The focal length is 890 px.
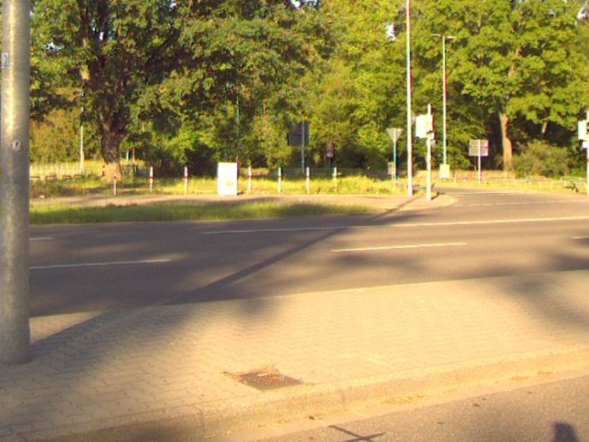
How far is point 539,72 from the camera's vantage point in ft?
275

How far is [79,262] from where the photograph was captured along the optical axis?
1063 centimetres

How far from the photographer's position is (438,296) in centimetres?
830

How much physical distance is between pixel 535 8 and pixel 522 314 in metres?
75.6

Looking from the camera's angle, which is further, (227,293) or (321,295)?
(227,293)

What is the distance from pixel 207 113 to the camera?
47888 millimetres

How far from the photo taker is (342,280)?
32.6 feet

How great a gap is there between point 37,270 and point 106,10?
31770 millimetres

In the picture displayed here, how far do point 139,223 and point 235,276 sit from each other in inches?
284

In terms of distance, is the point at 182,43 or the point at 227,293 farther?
the point at 182,43

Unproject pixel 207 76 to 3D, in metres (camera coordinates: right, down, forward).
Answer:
(-4.75, -7.61, 48.91)

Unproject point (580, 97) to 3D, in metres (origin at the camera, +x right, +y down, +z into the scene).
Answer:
(24.90, -10.84, 86.22)

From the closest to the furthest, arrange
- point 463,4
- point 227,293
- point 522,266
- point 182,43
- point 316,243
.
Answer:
1. point 227,293
2. point 522,266
3. point 316,243
4. point 182,43
5. point 463,4

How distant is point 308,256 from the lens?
11980mm

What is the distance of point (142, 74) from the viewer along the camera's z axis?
46608 mm

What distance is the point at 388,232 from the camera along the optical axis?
16.0 meters

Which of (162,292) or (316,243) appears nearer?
(162,292)

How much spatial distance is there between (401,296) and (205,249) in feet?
15.1

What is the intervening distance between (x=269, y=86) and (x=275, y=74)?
11.1ft

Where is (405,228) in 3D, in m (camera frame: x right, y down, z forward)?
(1.93, 0.11, 16.95)

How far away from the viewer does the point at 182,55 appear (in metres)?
42.8

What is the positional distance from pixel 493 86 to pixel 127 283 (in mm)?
73541

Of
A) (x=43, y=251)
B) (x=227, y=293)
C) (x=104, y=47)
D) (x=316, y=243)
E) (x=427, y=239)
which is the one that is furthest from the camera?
(x=104, y=47)
